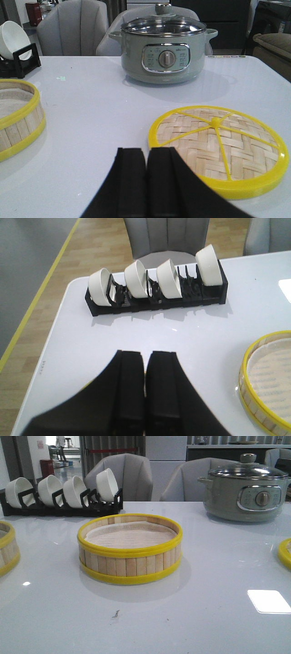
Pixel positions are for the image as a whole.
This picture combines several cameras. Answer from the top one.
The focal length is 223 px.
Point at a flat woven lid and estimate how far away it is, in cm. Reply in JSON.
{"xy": [218, 147], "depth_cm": 33.2}
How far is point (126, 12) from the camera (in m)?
1.009
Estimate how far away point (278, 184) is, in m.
0.309
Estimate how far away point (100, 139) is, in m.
0.407
